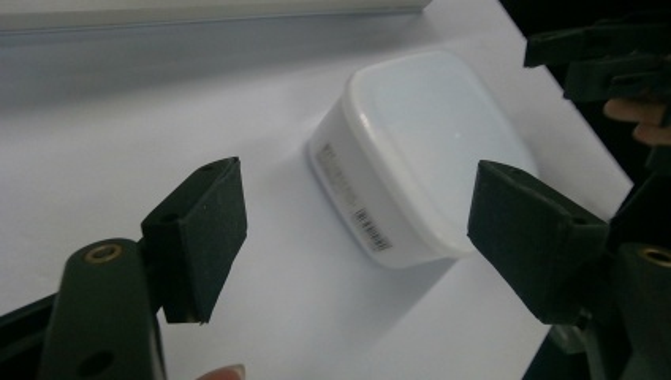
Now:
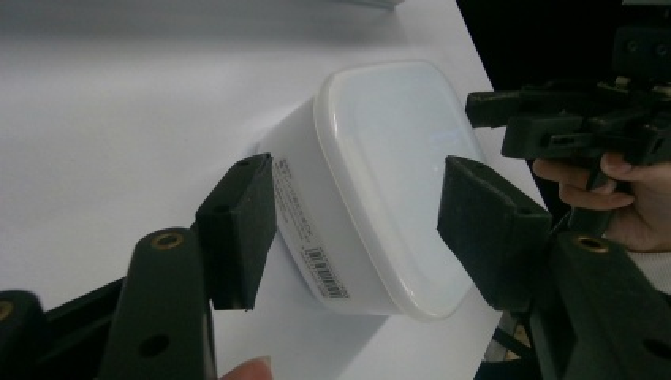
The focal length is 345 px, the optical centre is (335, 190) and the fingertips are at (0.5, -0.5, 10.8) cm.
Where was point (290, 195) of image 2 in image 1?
[335, 170]
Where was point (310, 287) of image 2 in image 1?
[360, 242]
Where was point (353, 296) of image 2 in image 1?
[398, 248]
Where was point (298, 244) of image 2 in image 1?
[346, 208]
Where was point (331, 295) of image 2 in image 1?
[380, 248]
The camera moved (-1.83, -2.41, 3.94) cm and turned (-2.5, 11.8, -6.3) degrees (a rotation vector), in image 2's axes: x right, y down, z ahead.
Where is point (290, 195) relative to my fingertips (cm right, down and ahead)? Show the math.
Match in image 1: (335, 170)
Lens distortion: small
With the camera's turn undone = (335, 170) rotated by (2.5, -11.8, 6.3) degrees = (266, 150)
Shift in y = 150 − 195 = -45 px
Pixels from centre = 150 − 190 = -40 px
Depth = (focal length × move down − pixels from centre × move ahead) ÷ shift = (345 × (-2.41) − (-40) × 3.94) ÷ (-45) = (-831.45 − (-157.6)) ÷ (-45) = -673.85 ÷ (-45) = 15.0 cm
Right of the camera = (x − centre x) × depth ÷ focal length = (290 − 335) × 15.0 ÷ 345 = -2.0 cm
Down from the camera = (y − centre y) × depth ÷ focal length = (195 − 190) × 15.0 ÷ 345 = 0.2 cm
From the fingertips = (right, down, depth) − fingertips = (-2.0, 0.2, 15.0) − (0.5, -0.5, 10.8) = (-2.5, 0.7, 4.2) cm
Between the fingers? no
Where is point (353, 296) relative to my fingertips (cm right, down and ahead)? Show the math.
Match in image 1: (398, 248)
Lens distortion: small
With the camera's turn undone = (398, 248) rotated by (2.5, -11.8, 6.3) degrees = (320, 234)
Shift in y = 234 − 296 = -62 px
Pixels from centre = 234 − 190 = 44 px
Depth = (focal length × move down − pixels from centre × move ahead) ÷ shift = (345 × (-2.41) − 44 × 3.94) ÷ (-62) = (-831.45 − 173.36) ÷ (-62) = -1004.81 ÷ (-62) = 16.2 cm
Right of the camera = (x − centre x) × depth ÷ focal length = (353 − 335) × 16.2 ÷ 345 = 0.8 cm
Down from the camera = (y − centre y) × depth ÷ focal length = (296 − 190) × 16.2 ÷ 345 = 5.0 cm
From the fingertips = (right, down, depth) − fingertips = (0.8, 5.0, 16.2) − (0.5, -0.5, 10.8) = (0.3, 5.5, 5.4) cm
Between the fingers? no
